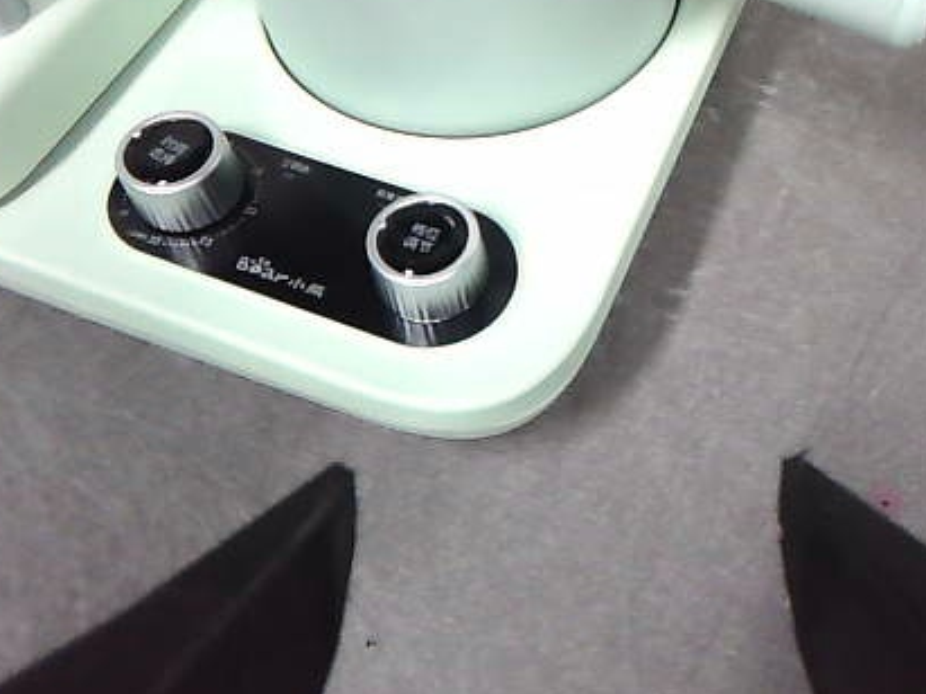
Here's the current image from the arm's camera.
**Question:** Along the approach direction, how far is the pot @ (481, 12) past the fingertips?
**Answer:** Looks like 19.5cm.

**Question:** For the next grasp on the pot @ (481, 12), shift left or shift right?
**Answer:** Should be left.

